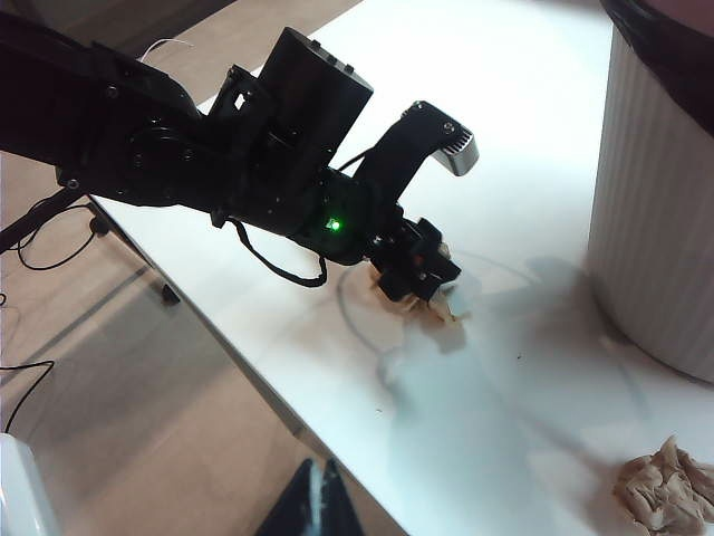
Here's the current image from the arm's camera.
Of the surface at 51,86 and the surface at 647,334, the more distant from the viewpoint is the surface at 647,334.
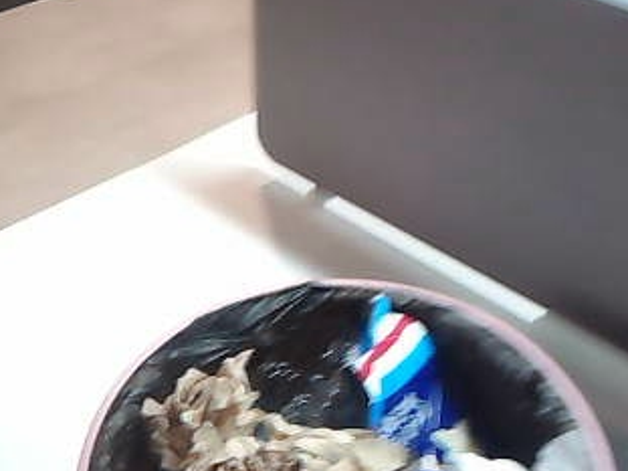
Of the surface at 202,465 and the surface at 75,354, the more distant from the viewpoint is the surface at 75,354.
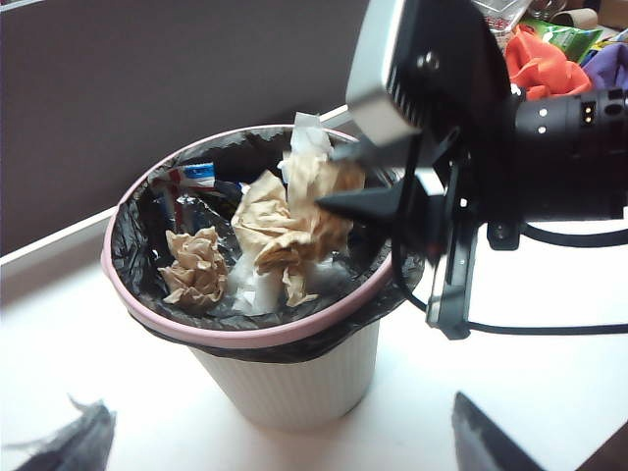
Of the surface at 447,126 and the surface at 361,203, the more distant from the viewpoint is the surface at 361,203.
